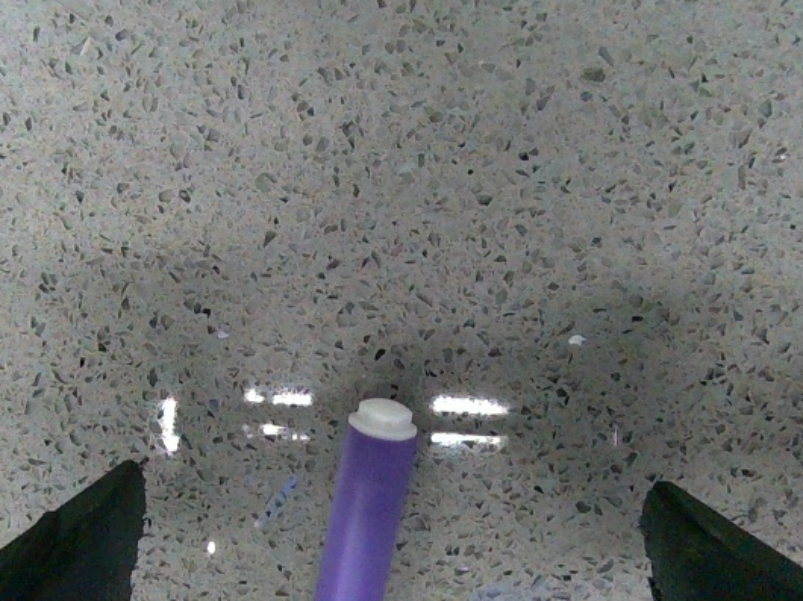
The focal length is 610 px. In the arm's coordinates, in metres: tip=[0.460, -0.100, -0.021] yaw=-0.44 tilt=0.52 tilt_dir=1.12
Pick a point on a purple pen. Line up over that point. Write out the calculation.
Purple pen: at (359, 559)
Spot straight below the gripper: (377, 460)
Gap right in the picture ≈ -0.003 m
Gap up in the picture ≈ -0.021 m
Picture right, in the arm's axes = (cos(yaw), sin(yaw)) = (cos(-0.44), sin(-0.44)) = (0.905, -0.426)
Picture up, in the arm's axes = (-sin(yaw), cos(yaw)) = (0.426, 0.905)
Move = gap right × picture right + gap up × picture up = -0.003 × (0.905, -0.426) + (-0.021) × (0.426, 0.905) = (-0.012, -0.018) m
New position = tip + move = (0.460, -0.100) + (-0.012, -0.018) = (0.448, -0.118) m
Length of the move = √((-0.012)² + (-0.018)²) = 0.022 m
Lined up before the move (within 0.02 m)? 0.022 ≥ 0.02, so no
